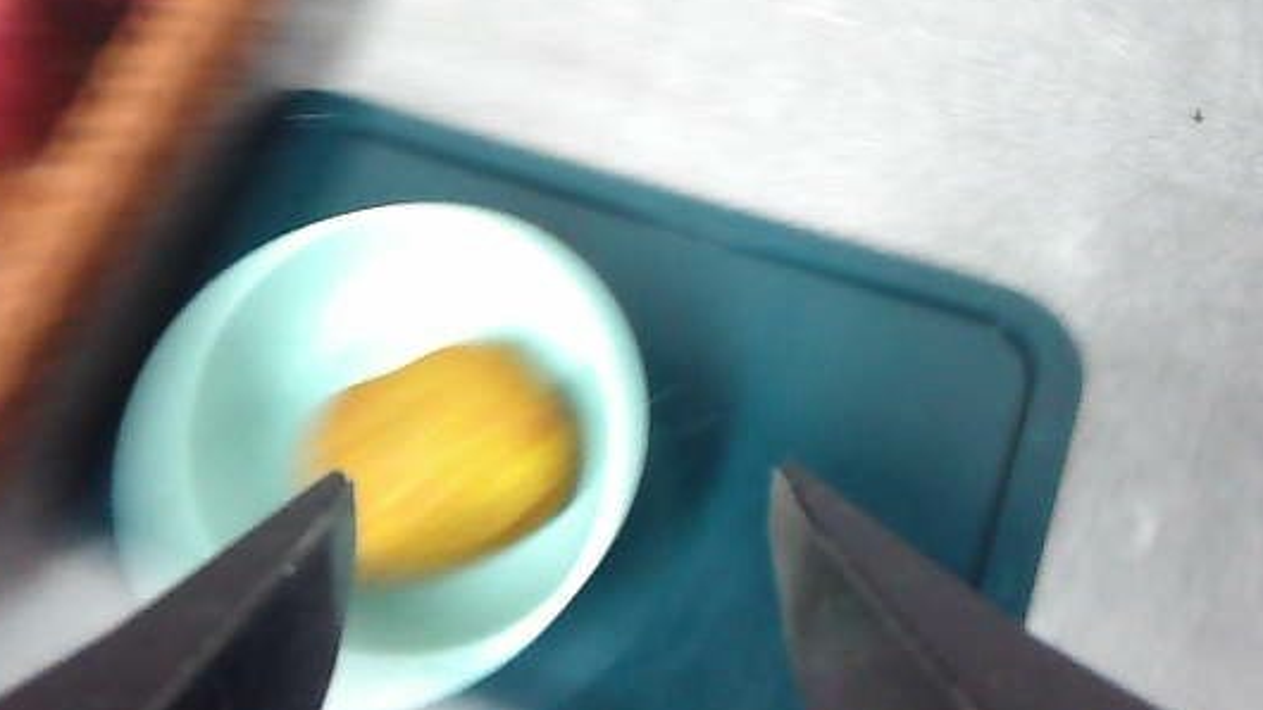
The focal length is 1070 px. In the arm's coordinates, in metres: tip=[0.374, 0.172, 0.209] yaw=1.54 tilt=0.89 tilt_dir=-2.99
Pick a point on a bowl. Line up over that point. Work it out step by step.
Bowl: pixel (241, 391)
Going straight down, the gripper lands at: (702, 685)
Error right in the picture ≈ -0.113 m
Error up in the picture ≈ 0.068 m
Picture right, in the arm's axes = (cos(yaw), sin(yaw)) = (cos(1.54), sin(1.54)) = (0.031, 1.000)
Picture up, in the arm's axes = (-sin(yaw), cos(yaw)) = (-1.000, 0.031)
Move = error right * picture right + error up * picture up = -0.113 * (0.031, 1.000) + 0.068 * (-1.000, 0.031) = (-0.072, -0.111) m
New position = tip + move = (0.374, 0.172) + (-0.072, -0.111) = (0.302, 0.061) m
Distance to move = sqrt((-0.072)^2 + (-0.111)^2) = 0.132 m
Lined up already (within 0.02 m)? 0.132 >= 0.02, so no
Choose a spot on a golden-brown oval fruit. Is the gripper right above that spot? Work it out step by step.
Golden-brown oval fruit: pixel (444, 456)
Going straight down, the gripper lands at: (702, 685)
Error right in the picture ≈ -0.054 m
Error up in the picture ≈ 0.046 m
Picture right, in the arm's axes = (cos(yaw), sin(yaw)) = (cos(1.54), sin(1.54)) = (0.031, 1.000)
Picture up, in the arm's axes = (-sin(yaw), cos(yaw)) = (-1.000, 0.031)
Move = error right * picture right + error up * picture up = -0.054 * (0.031, 1.000) + 0.046 * (-1.000, 0.031) = (-0.048, -0.053) m
New position = tip + move = (0.374, 0.172) + (-0.048, -0.053) = (0.326, 0.119) m
Distance to move = sqrt((-0.048)^2 + (-0.053)^2) = 0.072 m
Lined up (within 0.02 m)? 0.072 >= 0.02, so no
